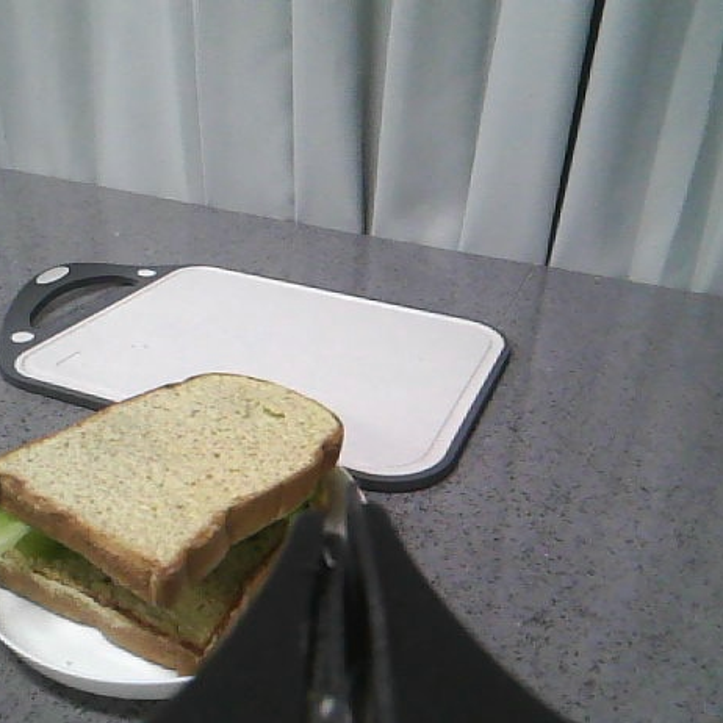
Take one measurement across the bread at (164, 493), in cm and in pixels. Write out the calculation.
Physical span ≈ 13.9 cm
Edge pixels: (60, 542), (334, 416)
Span in pixels = √((334 − 60)² + (542 − 416)²) = 302 px
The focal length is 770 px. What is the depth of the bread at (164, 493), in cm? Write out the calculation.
Depth = focal length × physical span / span in pixels = 770 × 13.9 / 302 = 35.4 cm
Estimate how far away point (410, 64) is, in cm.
74.5
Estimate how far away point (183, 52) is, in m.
0.832
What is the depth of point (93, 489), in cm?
31.9
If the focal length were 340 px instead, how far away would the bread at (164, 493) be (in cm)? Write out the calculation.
Depth = focal length × physical span / span in pixels = 340 × 13.9 / 302 = 15.6 cm
